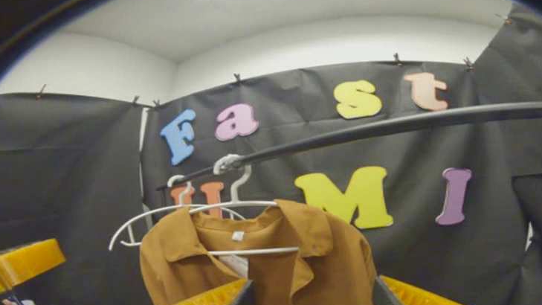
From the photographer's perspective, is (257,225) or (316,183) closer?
(257,225)

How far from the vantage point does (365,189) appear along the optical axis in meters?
0.756

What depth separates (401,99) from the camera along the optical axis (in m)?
0.815

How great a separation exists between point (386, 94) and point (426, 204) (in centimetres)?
53.6

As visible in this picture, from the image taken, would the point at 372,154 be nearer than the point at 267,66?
Yes

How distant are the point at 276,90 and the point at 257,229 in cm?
76.9

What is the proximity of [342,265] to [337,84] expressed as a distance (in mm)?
819

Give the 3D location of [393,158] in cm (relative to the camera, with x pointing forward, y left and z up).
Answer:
(73.3, -43.7, -0.4)

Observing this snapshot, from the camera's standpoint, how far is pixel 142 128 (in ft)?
3.117

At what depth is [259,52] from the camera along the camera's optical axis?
1090 mm

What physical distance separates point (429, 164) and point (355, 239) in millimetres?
597

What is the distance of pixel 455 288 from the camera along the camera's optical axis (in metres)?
0.528

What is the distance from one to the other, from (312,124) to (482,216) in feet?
2.714

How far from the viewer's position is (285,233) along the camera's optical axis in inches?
12.85

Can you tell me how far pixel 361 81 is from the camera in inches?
34.00

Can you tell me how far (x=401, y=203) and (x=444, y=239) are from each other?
0.864ft

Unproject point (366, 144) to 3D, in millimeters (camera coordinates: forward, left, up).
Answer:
(776, -340, 46)

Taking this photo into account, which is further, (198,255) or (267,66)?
(267,66)

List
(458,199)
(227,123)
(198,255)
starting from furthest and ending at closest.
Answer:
(227,123)
(458,199)
(198,255)

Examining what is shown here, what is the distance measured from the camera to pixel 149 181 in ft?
3.023

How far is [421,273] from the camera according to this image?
2.018 feet

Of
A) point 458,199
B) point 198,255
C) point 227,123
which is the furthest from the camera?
point 227,123

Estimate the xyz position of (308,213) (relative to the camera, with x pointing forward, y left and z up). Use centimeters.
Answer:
(32.9, -5.7, -10.5)
